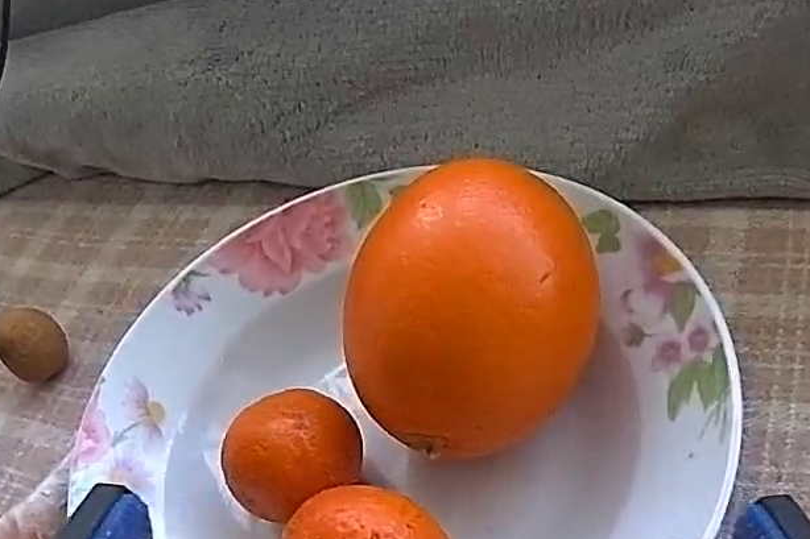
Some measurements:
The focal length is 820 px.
<question>In the real world, how wide is the large orange at [470, 307]?</question>
<answer>62 mm</answer>
<question>how far away is the large orange at [470, 307] from the camera in this shot</question>
<answer>180 mm</answer>
